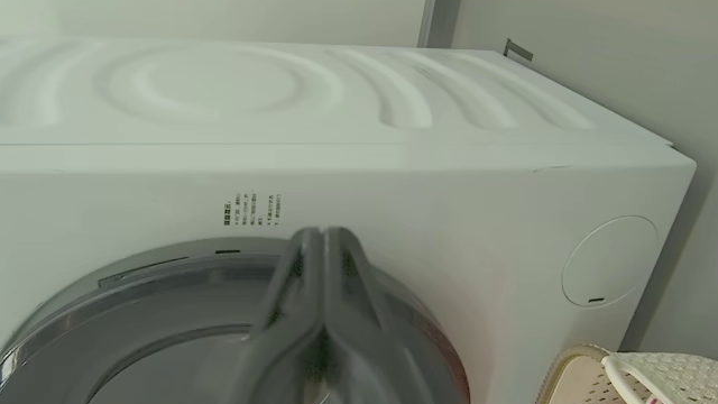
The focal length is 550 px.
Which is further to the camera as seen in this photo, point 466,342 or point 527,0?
point 527,0

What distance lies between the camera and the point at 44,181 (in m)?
0.391

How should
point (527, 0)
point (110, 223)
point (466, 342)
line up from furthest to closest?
1. point (527, 0)
2. point (466, 342)
3. point (110, 223)

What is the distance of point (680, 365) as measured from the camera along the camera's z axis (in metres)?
0.491

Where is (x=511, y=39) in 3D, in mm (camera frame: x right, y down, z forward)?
(239, -257, 930)

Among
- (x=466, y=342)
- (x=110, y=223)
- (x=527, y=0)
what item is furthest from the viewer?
(x=527, y=0)

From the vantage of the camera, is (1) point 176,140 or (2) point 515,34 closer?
(1) point 176,140

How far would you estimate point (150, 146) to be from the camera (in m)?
0.444

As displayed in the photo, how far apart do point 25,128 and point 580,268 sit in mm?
501

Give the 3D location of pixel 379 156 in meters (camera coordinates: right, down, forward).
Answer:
(0.017, -0.038, 0.471)

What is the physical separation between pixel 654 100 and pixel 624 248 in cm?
19.8

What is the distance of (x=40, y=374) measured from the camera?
414 millimetres

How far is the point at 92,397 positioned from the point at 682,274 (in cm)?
58.0

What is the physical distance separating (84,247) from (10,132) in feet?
0.396

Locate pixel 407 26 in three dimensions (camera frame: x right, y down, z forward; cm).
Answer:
(8.2, -30.2, 99.4)

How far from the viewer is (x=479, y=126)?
1.809 ft

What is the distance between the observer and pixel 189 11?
3.005 feet

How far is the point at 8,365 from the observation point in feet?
1.306

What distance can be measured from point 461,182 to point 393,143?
72mm

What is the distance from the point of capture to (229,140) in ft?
1.546

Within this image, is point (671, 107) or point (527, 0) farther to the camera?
point (527, 0)

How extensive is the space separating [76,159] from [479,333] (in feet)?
1.254

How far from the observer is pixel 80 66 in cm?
61.4
